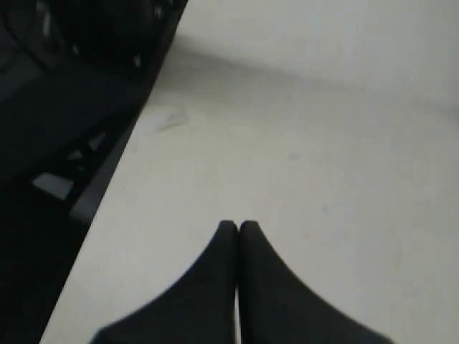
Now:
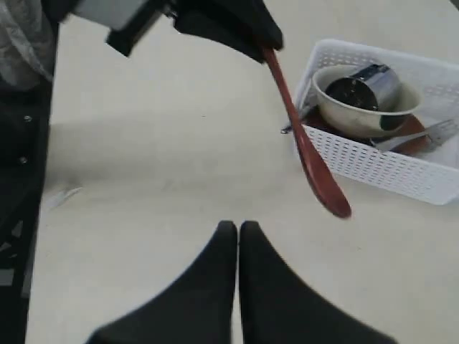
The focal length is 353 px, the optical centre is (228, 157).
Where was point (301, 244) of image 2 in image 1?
[403, 249]
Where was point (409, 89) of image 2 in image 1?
out of view
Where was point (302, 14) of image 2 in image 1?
out of view
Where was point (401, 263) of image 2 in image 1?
out of view
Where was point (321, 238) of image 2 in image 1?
[428, 249]
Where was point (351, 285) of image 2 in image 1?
[452, 312]
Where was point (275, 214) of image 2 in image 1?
[378, 207]
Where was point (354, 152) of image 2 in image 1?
out of view
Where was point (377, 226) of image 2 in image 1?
out of view
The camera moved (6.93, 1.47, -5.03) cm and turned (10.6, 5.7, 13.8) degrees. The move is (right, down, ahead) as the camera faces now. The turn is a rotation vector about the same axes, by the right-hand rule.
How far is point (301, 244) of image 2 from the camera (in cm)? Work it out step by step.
Same point in image 1: (403, 249)
Lens distortion: small
Corrected for the turn = (403, 249) rotated by (-10.6, -5.7, -13.8) degrees = (394, 274)
Disparity in x = 394 - 301 = 93 px
Pixels from centre = 394 - 228 = 166 px
Depth = (focal length · move right - pixels from centre · move ahead) / disparity = (353 · 6.93 - 166 · (-5.03)) / 93 = (2446.29 - (-834.98)) / 93 = 3281.27 / 93 = 35.3 cm
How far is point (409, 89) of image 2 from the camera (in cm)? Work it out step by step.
Same point in image 1: out of view, so can't triangulate
Depth by eye ≈ 38.1 cm
